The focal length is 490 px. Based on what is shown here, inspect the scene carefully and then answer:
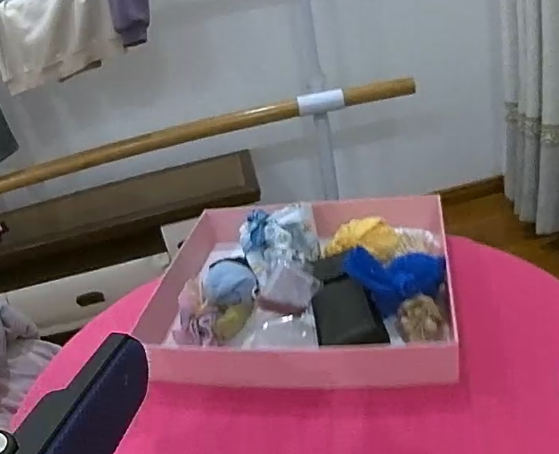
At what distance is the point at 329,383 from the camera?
1.294ft

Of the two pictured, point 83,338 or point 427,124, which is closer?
point 83,338

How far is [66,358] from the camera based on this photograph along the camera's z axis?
0.50 m

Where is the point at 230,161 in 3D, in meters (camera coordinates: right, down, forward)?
(-0.170, -0.222, 1.695)

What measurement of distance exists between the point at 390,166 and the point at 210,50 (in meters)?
0.85

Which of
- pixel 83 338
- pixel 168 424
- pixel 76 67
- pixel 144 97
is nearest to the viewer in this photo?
pixel 168 424

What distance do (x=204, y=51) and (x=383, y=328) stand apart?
1.42 metres

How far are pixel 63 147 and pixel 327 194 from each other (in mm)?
967

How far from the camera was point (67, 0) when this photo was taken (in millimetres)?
1152

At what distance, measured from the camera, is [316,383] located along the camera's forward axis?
0.40m

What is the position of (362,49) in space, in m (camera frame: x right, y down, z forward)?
(0.290, -0.640, 1.690)

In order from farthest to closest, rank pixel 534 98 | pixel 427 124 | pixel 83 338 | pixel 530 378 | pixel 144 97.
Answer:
1. pixel 427 124
2. pixel 144 97
3. pixel 534 98
4. pixel 83 338
5. pixel 530 378

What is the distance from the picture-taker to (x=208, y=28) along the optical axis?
1568 millimetres

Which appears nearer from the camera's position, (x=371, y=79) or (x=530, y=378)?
(x=530, y=378)

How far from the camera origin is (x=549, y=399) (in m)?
0.33

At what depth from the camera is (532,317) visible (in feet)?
1.36

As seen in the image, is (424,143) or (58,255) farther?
(424,143)

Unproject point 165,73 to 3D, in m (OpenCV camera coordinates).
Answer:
(-0.401, -0.517, 1.619)

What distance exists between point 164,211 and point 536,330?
4.001 feet

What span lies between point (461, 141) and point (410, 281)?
5.632ft

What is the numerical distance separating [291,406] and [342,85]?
5.016 ft

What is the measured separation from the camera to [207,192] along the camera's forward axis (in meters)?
1.51

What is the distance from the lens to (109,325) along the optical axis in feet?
1.77
